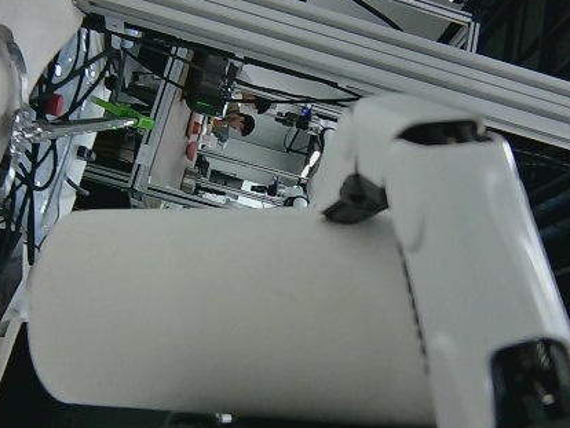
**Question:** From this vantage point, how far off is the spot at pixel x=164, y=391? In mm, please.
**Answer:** Around 135 millimetres.

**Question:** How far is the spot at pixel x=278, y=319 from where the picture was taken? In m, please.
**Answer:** The camera is 0.127 metres from the spot at pixel x=278, y=319.

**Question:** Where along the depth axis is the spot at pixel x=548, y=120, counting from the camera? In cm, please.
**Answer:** About 65.3 centimetres from the camera.

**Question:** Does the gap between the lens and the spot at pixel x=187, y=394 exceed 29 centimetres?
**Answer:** No

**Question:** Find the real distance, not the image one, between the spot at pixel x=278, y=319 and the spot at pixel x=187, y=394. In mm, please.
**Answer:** roughly 27 millimetres

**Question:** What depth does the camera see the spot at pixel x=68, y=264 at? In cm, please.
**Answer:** Around 14.2 centimetres.

